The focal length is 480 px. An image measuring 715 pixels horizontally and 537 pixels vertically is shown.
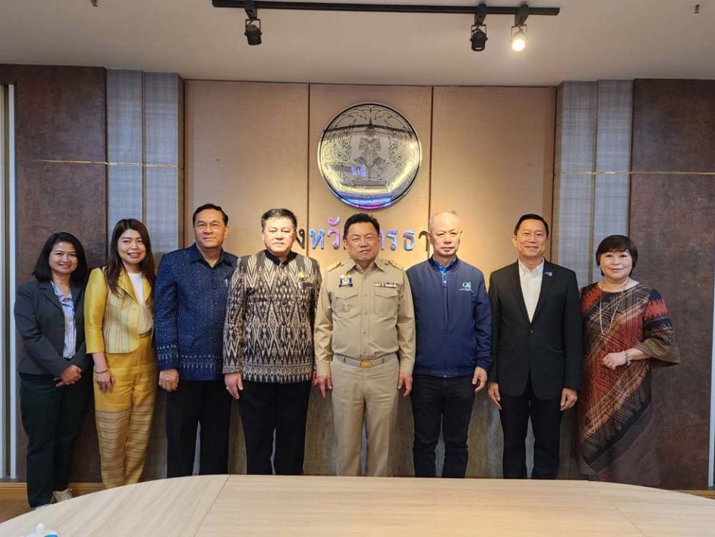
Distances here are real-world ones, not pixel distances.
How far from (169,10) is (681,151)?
11.1 feet

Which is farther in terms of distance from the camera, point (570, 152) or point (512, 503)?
point (570, 152)

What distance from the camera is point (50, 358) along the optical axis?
2.94 metres

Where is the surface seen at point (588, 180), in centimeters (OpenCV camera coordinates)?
(162, -62, 341)

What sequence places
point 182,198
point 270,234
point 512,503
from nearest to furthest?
point 512,503 → point 270,234 → point 182,198

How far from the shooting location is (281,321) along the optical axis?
288 centimetres

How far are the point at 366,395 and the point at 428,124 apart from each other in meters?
1.97

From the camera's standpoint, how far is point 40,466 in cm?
301

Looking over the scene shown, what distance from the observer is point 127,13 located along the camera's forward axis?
2.57m

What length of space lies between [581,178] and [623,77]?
739 mm

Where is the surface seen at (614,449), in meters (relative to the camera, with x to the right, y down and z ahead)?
(1.57, 1.10, 2.95)

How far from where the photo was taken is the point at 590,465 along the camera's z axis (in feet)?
9.91

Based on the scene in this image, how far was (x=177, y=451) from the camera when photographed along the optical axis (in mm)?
3043

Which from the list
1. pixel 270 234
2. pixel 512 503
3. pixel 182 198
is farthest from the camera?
pixel 182 198

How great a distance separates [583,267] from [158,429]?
317cm

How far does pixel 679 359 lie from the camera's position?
3.12m

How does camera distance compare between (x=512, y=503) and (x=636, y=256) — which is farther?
(x=636, y=256)

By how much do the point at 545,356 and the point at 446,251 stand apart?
0.88m

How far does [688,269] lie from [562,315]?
113cm

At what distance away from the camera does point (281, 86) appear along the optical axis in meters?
3.50

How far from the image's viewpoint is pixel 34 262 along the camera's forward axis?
3.28 m

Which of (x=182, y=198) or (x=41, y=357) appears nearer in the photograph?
(x=41, y=357)

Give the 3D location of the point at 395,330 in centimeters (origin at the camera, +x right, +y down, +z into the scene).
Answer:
(23, 37, 292)
